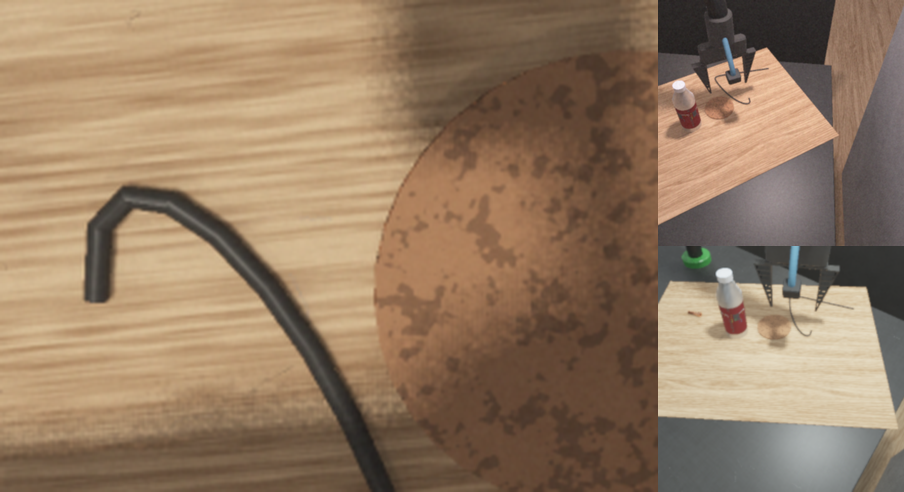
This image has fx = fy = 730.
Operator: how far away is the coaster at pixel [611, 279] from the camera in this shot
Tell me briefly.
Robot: From the lens, the coaster at pixel [611, 279] is about 13.2 centimetres away.
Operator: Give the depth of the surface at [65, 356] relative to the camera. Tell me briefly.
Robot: From where the picture was taken, the surface at [65, 356] is about 14.3 centimetres away.
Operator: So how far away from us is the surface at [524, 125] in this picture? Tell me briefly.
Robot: Seen from the camera, the surface at [524, 125] lies at a depth of 12.7 centimetres.
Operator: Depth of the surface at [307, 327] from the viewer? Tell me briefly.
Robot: The range from the camera to the surface at [307, 327] is 13.6 centimetres.
